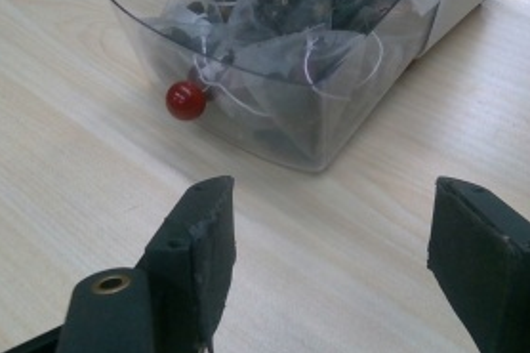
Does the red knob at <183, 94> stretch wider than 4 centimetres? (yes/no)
No.
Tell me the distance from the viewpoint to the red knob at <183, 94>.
17.6 centimetres.
